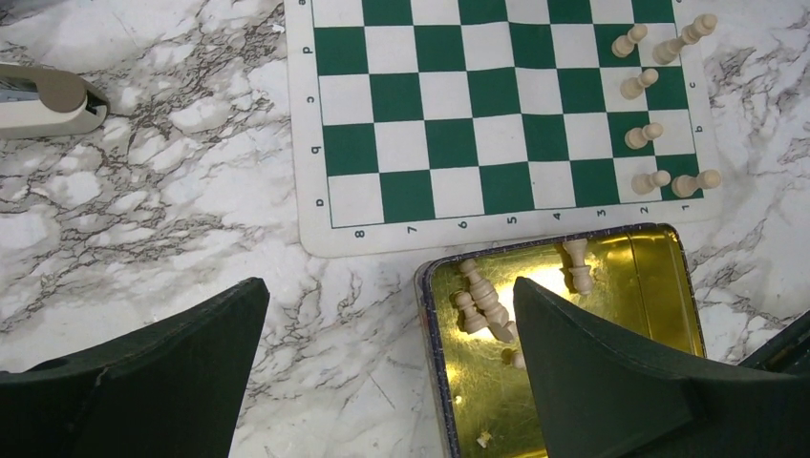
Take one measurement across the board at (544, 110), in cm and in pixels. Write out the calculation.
True span ~ 33.4 cm
Endpoints: (292, 129), (707, 99)
Apparent span = sqrt((707 - 292)**2 + (129 - 99)**2) = 416 px
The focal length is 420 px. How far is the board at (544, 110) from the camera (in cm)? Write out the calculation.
Depth = focal length * true span / apparent span = 420 * 33.4 / 416 = 33.7 cm
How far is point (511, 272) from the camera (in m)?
0.301
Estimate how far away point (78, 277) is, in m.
0.266
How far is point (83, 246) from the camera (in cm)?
26.8
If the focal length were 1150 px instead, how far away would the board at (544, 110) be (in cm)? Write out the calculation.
Depth = focal length * true span / apparent span = 1150 * 33.4 / 416 = 92.3 cm
